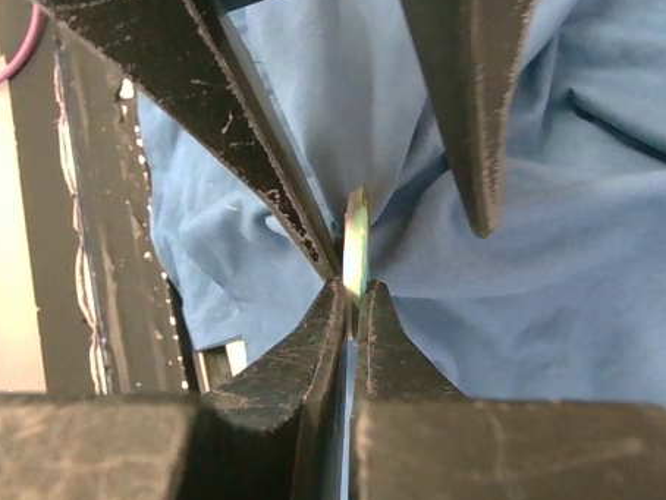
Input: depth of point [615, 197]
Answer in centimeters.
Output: Around 22.4cm.
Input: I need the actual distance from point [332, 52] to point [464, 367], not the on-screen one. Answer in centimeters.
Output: Around 15.9cm.
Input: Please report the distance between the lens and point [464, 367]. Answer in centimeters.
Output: Around 27.8cm.
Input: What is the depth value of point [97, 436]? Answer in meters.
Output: Around 0.034m.
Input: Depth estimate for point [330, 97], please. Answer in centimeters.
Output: Around 19.9cm.
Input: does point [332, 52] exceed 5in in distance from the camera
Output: Yes.
